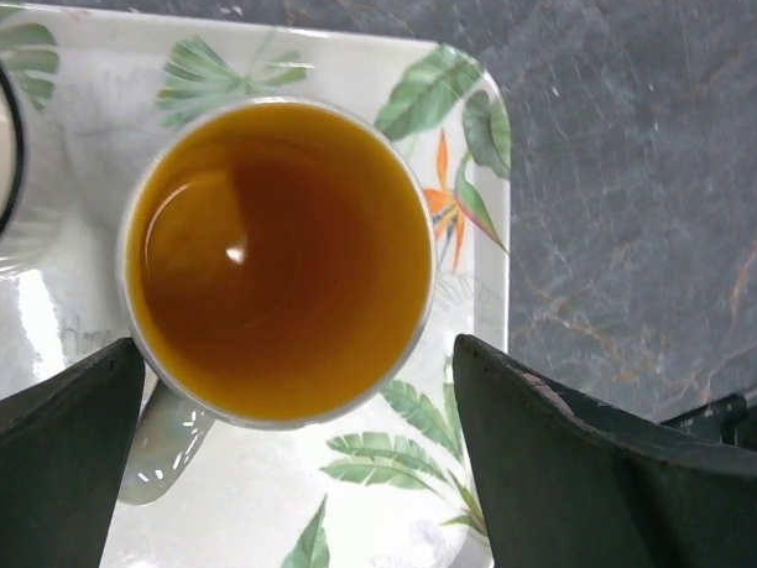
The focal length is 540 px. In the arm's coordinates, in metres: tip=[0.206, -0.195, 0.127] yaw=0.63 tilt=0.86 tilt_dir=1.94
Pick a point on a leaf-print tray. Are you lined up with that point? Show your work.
Leaf-print tray: at (339, 496)
Going straight down, the gripper lands at: (230, 306)
Offset right in the picture ≈ 0.056 m
Offset up in the picture ≈ -0.104 m
Picture right, in the arm's axes = (cos(yaw), sin(yaw)) = (cos(0.63), sin(0.63)) = (0.808, 0.589)
Picture up, in the arm's axes = (-sin(yaw), cos(yaw)) = (-0.589, 0.808)
Move = offset right * picture right + offset up * picture up = 0.056 * (0.808, 0.589) + (-0.104) * (-0.589, 0.808) = (0.107, -0.051) m
New position = tip + move = (0.206, -0.195) + (0.107, -0.051) = (0.313, -0.246) m
Distance to move = sqrt(0.107^2 + (-0.051)^2) = 0.119 m
Lined up (within 0.02 m)? 0.119 >= 0.02, so no
